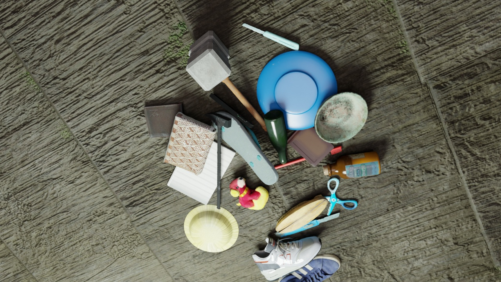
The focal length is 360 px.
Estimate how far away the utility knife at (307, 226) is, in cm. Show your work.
Opposite edges: (276, 236), (339, 215)
Real size across the line of sight ≈ 21.3 cm
Apparent size = √((339 - 276)² + (236 - 215)²) = 66 px
Depth = focal length · real size / apparent size = 360 · 21.3 / 66 = 116.2 cm
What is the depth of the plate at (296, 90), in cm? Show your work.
Opposite edges: (307, 51), (264, 113)
Real size across the line of sight ≈ 20.9 cm
Apparent size = √((307 - 264)² + (113 - 51)²) = 75 px
Depth = focal length · real size / apparent size = 360 · 20.9 / 75 = 100.3 cm
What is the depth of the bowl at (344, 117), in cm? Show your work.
Opposite edges: (315, 117), (367, 117)
Real size across the line of sight ≈ 14.5 cm
Apparent size = 367 - 315 = 52 px
Depth = focal length · real size / apparent size = 360 · 14.5 / 52 = 100.4 cm
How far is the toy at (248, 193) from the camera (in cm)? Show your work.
Opposite edges: (229, 185), (266, 203)
Real size across the line of sight ≈ 12.7 cm
Apparent size = √((266 - 229)² + (203 - 185)²) = 41 px
Depth = focal length · real size / apparent size = 360 · 12.7 / 41 = 111.5 cm
